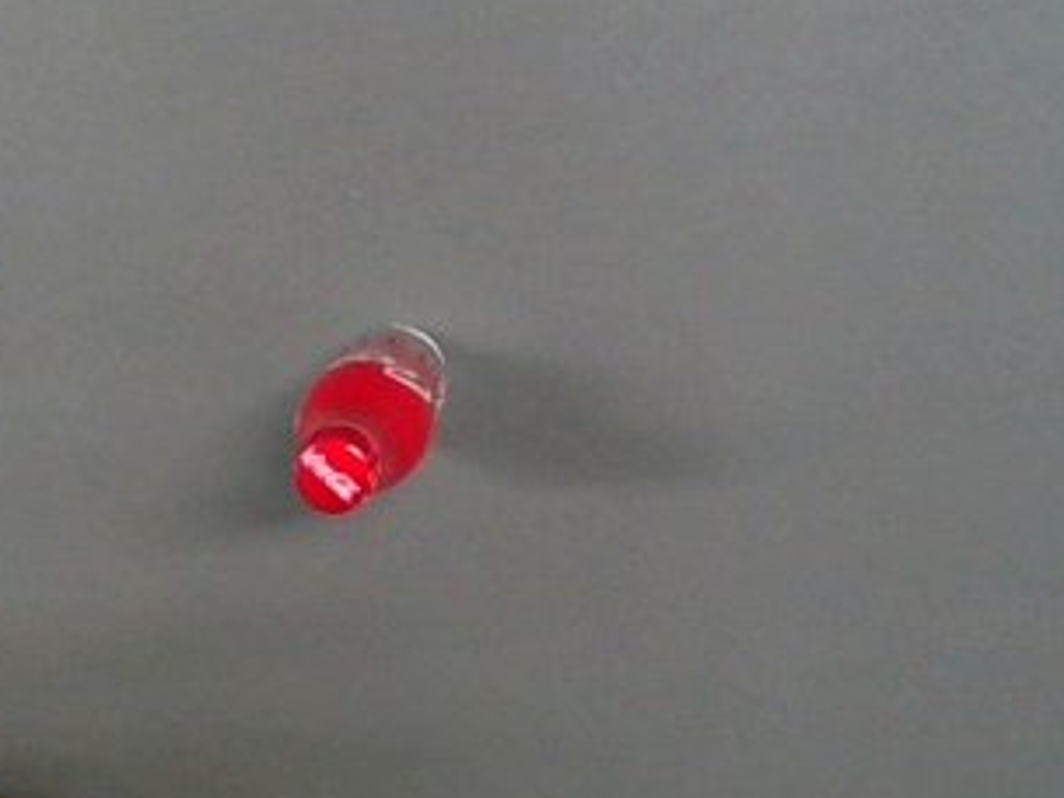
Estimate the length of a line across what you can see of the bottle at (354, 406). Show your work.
True size ~ 5.2 cm
Edge pixels: (320, 372), (414, 466)
Size in the image = sqrt((414 - 320)**2 + (466 - 372)**2) = 133 px
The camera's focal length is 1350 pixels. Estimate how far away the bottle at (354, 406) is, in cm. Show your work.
Depth = focal length * true size / size in the image = 1350 * 5.2 / 133 = 52.8 cm
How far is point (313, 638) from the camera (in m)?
0.649
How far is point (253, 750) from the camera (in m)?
0.660
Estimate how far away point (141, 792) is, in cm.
66.7
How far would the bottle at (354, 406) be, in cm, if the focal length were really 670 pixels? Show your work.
Depth = focal length * true size / size in the image = 670 * 5.2 / 133 = 26.2 cm
